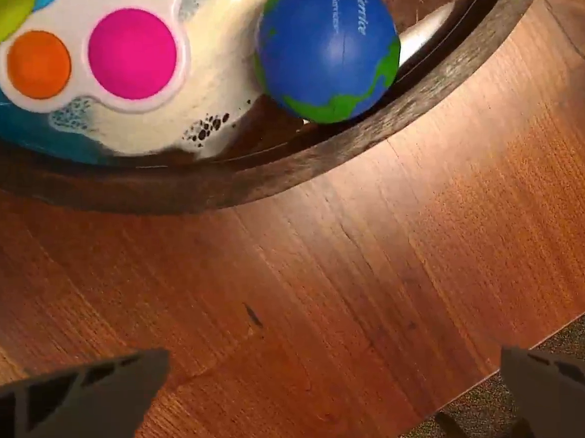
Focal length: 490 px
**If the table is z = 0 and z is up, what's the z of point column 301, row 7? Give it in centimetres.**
7.0 cm

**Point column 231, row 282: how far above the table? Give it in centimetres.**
0.0 cm

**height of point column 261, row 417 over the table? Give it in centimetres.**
0.0 cm

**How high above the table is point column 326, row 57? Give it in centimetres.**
7.6 cm

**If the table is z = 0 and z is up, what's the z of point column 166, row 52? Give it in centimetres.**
2.0 cm

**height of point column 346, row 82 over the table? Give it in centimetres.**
7.4 cm

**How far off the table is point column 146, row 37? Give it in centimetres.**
2.0 cm

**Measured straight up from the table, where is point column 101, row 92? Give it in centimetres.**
1.8 cm

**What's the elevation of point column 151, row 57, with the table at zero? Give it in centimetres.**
2.1 cm

